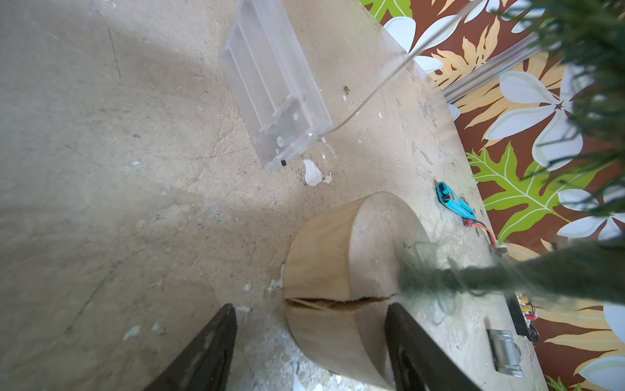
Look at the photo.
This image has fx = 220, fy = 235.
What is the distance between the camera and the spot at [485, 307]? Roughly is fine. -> 33cm
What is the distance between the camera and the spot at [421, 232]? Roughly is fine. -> 14cm
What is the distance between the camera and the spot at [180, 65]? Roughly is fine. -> 12cm
